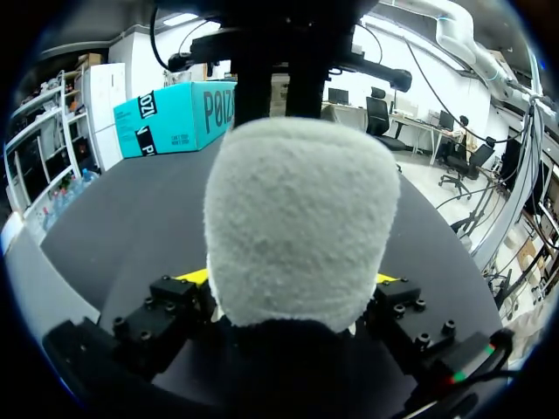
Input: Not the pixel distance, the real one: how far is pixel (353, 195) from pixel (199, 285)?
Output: 0.077 m
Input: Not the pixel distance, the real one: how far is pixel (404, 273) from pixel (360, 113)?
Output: 3.265 m
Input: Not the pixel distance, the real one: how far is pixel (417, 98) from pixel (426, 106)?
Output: 0.313 m
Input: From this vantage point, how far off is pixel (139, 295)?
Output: 0.100 m
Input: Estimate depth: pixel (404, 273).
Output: 0.130 m
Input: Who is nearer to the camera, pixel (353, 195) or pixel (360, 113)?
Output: pixel (353, 195)
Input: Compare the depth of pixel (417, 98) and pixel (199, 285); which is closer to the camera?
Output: pixel (199, 285)
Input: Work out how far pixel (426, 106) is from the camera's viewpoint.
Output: 2.480 m
